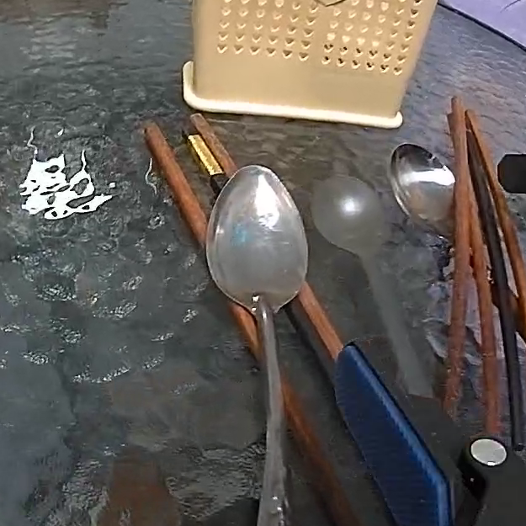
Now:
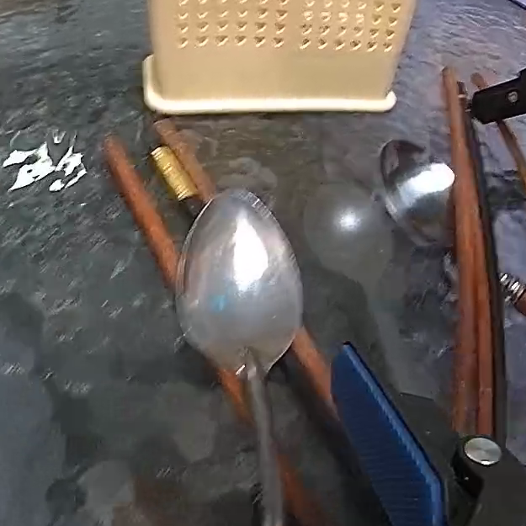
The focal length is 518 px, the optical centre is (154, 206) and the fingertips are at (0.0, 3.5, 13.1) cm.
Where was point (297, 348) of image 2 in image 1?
[307, 307]
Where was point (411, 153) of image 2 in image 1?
[419, 154]
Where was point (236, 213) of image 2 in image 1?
[259, 183]
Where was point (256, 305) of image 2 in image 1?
[271, 259]
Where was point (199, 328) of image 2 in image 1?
[219, 272]
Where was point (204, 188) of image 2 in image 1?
[231, 169]
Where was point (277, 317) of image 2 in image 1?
[288, 272]
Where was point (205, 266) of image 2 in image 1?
[232, 221]
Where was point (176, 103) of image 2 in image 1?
[210, 102]
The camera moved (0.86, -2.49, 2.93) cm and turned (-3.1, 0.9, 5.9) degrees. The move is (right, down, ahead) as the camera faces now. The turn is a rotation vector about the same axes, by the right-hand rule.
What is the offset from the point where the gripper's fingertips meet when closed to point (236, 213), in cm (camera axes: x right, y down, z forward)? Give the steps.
In image 1: (259, 183)
Lens distortion: small
With the camera's turn undone = (259, 183) rotated by (3.1, -0.9, -5.9) degrees = (247, 145)
Parallax in y = 145 − 213 = -68 px
Pixels from centre = 145 − 206 = -61 px
Depth = (focal length × move down − pixels from centre × move ahead) / parallax = (518 × (-2.49) − (-61) × 2.93) / (-68) = (-1289.82 − (-178.73)) / (-68) = -1111.09 / (-68) = 16.3 cm
Right of the camera = (x − centre x) × depth / focal length = (236 − 154) × 16.3 / 518 = 2.6 cm
Down from the camera = (y − centre y) × depth / focal length = (213 − 206) × 16.3 / 518 = 0.2 cm
Offset = (right, down, depth) − fingertips = (2.6, 0.2, 16.3) − (0.0, 3.5, 13.1) = (2.6, -3.3, 3.2) cm
Between the fingers? no
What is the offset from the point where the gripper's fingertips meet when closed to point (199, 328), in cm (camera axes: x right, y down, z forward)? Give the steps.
In image 1: (219, 272)
Lens distortion: small
With the camera's turn undone = (219, 272) rotated by (3.1, -0.9, -5.9) degrees = (215, 237)
Parallax in y = 237 − 328 = -91 px
Pixels from centre = 237 − 206 = 31 px
Depth = (focal length × move down − pixels from centre × move ahead) / parallax = (518 × (-2.49) − 31 × 2.93) / (-91) = (-1289.82 − 90.83) / (-91) = -1380.65 / (-91) = 15.2 cm
Right of the camera = (x − centre x) × depth / focal length = (199 − 154) × 15.2 / 518 = 1.3 cm
Down from the camera = (y − centre y) × depth / focal length = (328 − 206) × 15.2 / 518 = 3.6 cm
Offset = (right, down, depth) − fingertips = (1.3, 3.6, 15.2) − (0.0, 3.5, 13.1) = (1.3, 0.1, 2.1) cm
Between the fingers? no
